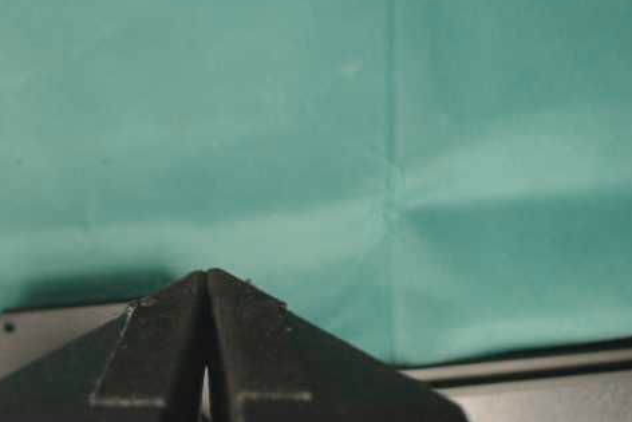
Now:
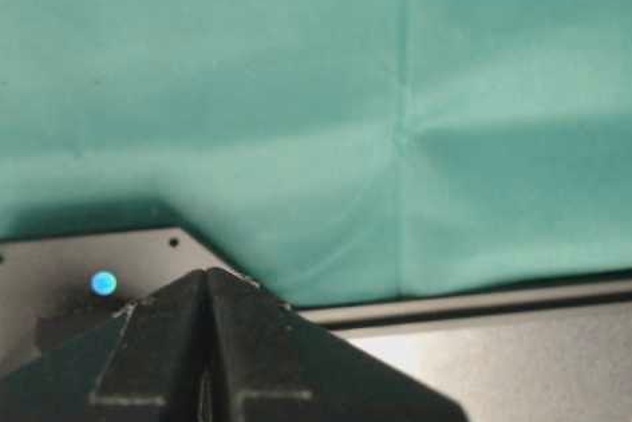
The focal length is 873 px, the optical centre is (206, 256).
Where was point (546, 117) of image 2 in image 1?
[530, 195]
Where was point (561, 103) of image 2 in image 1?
[544, 182]
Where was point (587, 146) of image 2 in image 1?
[570, 222]
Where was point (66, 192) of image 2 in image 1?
[74, 265]
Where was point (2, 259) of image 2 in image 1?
[12, 328]
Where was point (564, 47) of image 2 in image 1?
[544, 130]
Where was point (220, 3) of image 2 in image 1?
[220, 90]
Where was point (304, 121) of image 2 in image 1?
[300, 198]
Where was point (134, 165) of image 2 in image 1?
[139, 239]
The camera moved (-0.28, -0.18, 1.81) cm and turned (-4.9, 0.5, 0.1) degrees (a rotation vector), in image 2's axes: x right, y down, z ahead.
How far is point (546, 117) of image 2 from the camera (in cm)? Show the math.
Same point in image 1: (530, 195)
Lens distortion: small
Without the rotation = (530, 195) rotated by (4.9, -0.5, -0.1) degrees = (524, 119)
Parallax in x = 524 - 546 = -22 px
Pixels from centre = 524 - 206 = 318 px
Depth = (focal length · move right - pixels from centre · move ahead) / parallax = (873 · (-0.28) - 318 · 1.81) / (-22) = (-244.44 - 575.58) / (-22) = -820.02 / (-22) = 37.3 cm
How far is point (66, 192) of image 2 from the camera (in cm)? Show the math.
Same point in image 1: (74, 265)
Lens distortion: small
Without the rotation = (74, 265) rotated by (4.9, -0.5, -0.1) degrees = (66, 190)
Parallax in y = 190 - 192 = -2 px, too small to triangulate
Depth by eye ≈ 36.3 cm
